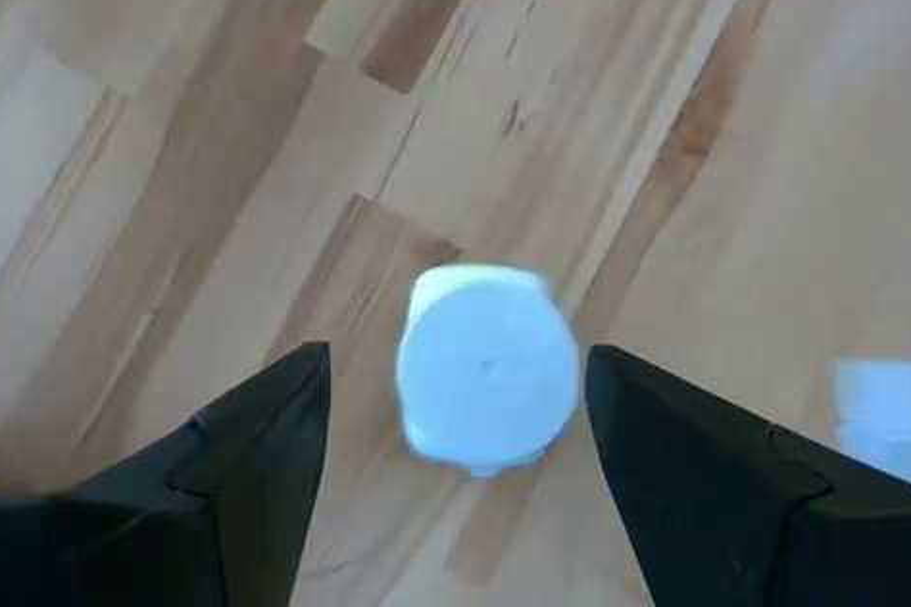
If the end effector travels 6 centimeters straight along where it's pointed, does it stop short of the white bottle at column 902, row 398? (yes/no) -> yes
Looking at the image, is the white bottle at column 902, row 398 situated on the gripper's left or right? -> right
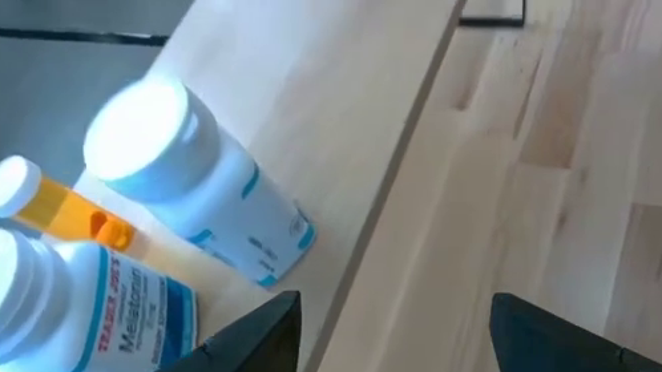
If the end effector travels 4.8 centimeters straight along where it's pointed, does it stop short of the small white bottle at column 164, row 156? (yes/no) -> no
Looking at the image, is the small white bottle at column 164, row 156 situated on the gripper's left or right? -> left
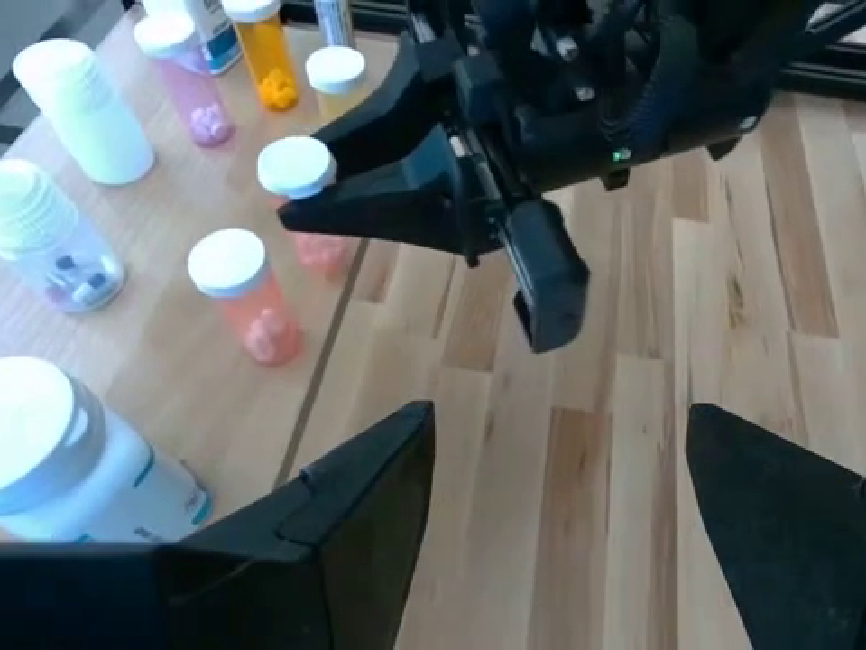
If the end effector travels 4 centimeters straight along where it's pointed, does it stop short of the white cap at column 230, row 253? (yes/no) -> yes
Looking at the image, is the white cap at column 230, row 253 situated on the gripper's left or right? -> left
